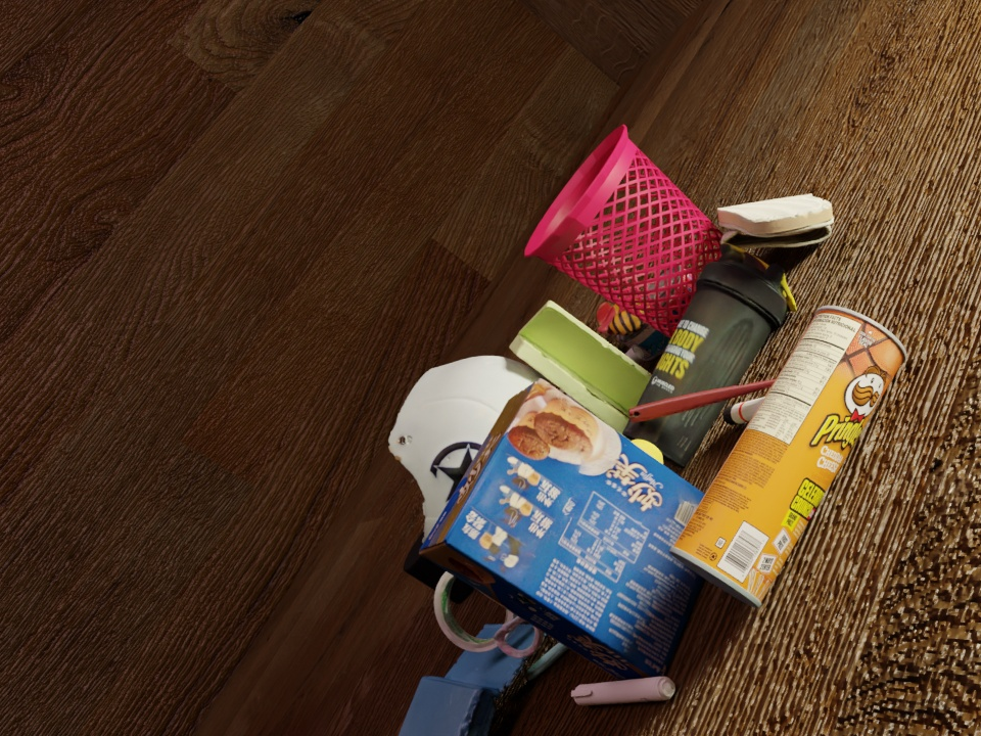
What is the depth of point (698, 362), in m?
0.882
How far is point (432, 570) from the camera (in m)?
1.225
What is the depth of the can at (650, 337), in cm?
123.8
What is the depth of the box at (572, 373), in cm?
104.6
